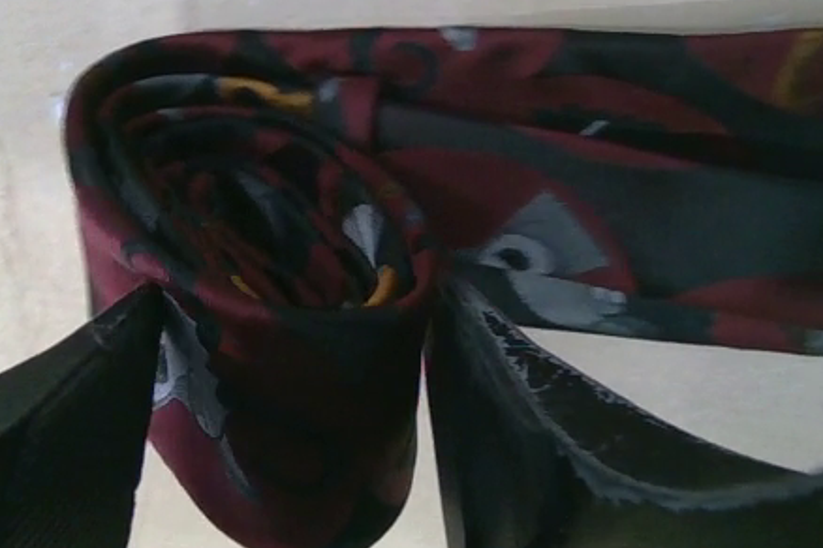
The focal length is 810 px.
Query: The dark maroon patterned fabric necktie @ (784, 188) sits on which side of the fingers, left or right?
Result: right
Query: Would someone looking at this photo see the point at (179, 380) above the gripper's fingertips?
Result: no
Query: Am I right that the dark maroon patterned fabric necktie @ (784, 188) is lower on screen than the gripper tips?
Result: no
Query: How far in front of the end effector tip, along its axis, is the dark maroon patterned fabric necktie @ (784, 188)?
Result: about 14 mm
